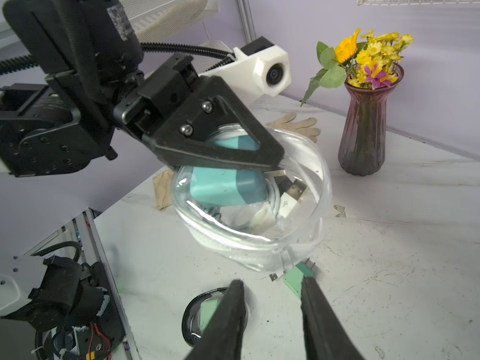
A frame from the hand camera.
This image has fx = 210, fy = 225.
Relative to my fingers, the vase at <362, 146> is on my right.
The axial distance from the jaws to the vase at <362, 146> is 356 mm.
